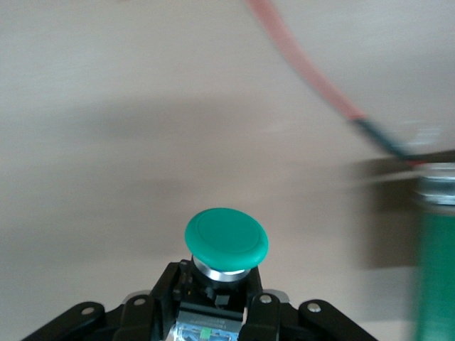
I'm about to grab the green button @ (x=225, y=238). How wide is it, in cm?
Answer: 3.7 centimeters, roughly.
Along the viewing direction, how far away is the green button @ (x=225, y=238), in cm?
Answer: Depth: 12.5 centimeters.
